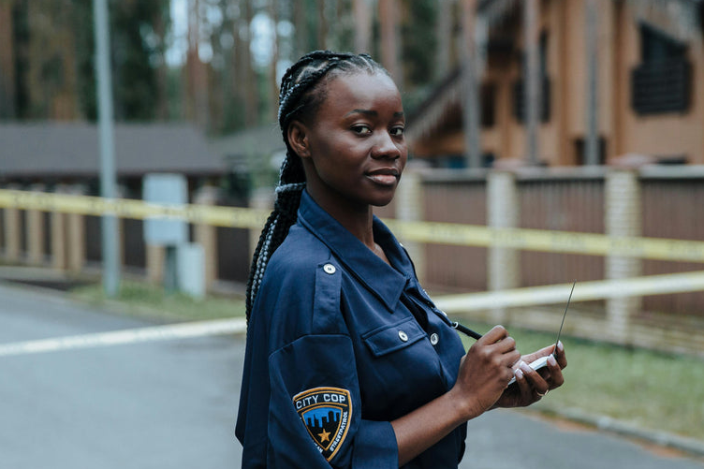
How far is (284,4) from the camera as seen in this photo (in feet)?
205

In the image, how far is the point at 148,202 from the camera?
18.7 m

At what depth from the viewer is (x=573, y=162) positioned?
27.1m

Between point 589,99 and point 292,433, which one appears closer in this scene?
point 292,433

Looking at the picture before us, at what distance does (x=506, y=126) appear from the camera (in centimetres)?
2970

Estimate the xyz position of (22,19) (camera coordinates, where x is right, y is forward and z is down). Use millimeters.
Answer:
(-13787, 51348, -8995)

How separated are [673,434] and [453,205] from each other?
8201mm

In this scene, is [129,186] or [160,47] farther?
[160,47]

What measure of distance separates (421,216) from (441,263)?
74cm

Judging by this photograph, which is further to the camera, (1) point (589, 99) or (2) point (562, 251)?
(1) point (589, 99)

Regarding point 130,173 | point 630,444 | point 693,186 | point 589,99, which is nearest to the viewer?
point 630,444

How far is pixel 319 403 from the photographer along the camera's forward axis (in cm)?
213

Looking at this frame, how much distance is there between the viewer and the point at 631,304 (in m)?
12.7

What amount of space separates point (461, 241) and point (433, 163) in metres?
16.5

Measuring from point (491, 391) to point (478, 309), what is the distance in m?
13.3

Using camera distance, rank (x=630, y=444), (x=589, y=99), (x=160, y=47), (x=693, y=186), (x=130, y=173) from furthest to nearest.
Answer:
(x=160, y=47) > (x=130, y=173) > (x=589, y=99) > (x=693, y=186) > (x=630, y=444)

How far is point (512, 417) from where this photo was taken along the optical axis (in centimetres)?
949

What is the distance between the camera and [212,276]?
20.7 metres

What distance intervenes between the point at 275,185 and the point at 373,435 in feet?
2.15

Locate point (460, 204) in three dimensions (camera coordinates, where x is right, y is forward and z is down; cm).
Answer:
(146, 1611, -40)

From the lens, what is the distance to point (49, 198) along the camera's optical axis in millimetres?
21776

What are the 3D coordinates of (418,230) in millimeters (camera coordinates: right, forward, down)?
(902, 16143, -51)

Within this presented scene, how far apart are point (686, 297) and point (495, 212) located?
347 centimetres
